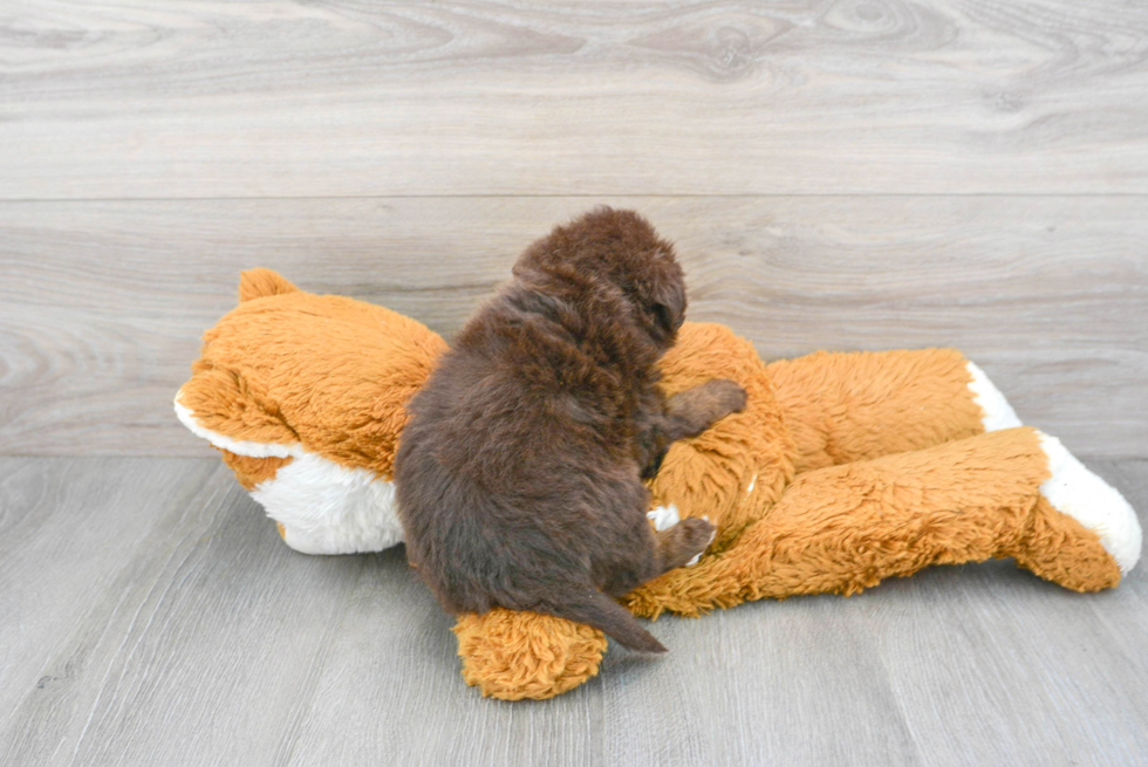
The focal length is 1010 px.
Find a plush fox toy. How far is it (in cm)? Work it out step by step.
Position in the image: (752, 473)
Opposite edges: (176, 410), (1132, 515)
Size in pixels = √((1132 − 176)² + (515 − 410)²) = 962 px
Physical size ≈ 65.9 cm
Distance = focal length × physical size / size in pixels = 1010 × 65.9 / 962 = 69.2 cm
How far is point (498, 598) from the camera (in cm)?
61.5
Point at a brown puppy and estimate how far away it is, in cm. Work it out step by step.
Position in the image: (557, 433)
Opposite edges: (507, 605), (620, 212)
Size in pixels = √((620 − 507)² + (605 − 212)²) = 409 px
Physical size ≈ 25.2 cm
Distance = focal length × physical size / size in pixels = 1010 × 25.2 / 409 = 62.2 cm
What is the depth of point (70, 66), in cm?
75.9
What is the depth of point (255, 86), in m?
0.75
